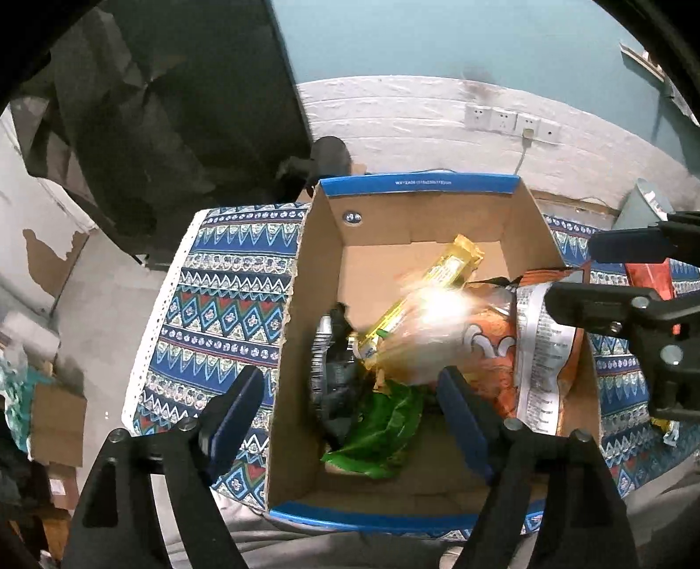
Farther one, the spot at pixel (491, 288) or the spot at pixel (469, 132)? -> For the spot at pixel (491, 288) versus the spot at pixel (469, 132), the deeper object is the spot at pixel (469, 132).
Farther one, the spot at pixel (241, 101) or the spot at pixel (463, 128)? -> For the spot at pixel (241, 101) versus the spot at pixel (463, 128), the deeper object is the spot at pixel (463, 128).
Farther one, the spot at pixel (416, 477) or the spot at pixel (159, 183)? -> For the spot at pixel (416, 477) versus the spot at pixel (159, 183), the deeper object is the spot at pixel (159, 183).
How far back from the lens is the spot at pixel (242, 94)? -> From the viewpoint of this photo, the spot at pixel (242, 94) is 0.450 m away.
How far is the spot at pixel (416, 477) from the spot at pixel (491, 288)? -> Between the spot at pixel (416, 477) and the spot at pixel (491, 288), the distance is 0.191 m.
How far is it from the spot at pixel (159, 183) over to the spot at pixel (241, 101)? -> The Euclidean distance from the spot at pixel (159, 183) to the spot at pixel (241, 101) measures 0.245 m.
